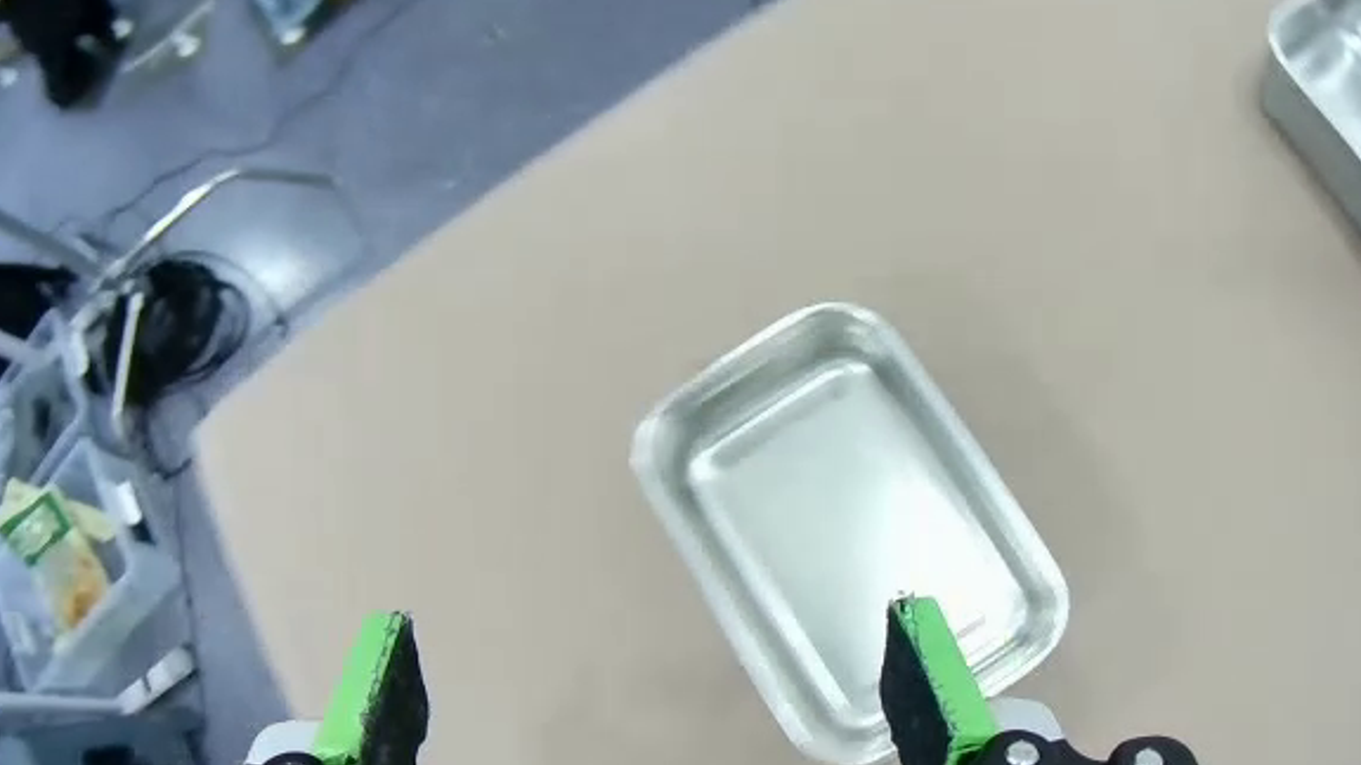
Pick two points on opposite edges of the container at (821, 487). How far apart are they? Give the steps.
Real span ≈ 14.2 cm
Opposite edges: (716, 617), (979, 449)
Apparent span = sqrt((979 - 716)^2 + (617 - 449)^2) = 312 px
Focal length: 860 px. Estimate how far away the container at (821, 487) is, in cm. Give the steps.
Distance = focal length * real span / apparent span = 860 * 14.2 / 312 = 39.1 cm
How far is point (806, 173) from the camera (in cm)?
44.6
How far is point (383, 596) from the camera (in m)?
0.458
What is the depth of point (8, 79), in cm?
229.2
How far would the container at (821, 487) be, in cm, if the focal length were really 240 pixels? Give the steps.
Distance = focal length * real span / apparent span = 240 * 14.2 / 312 = 10.9 cm
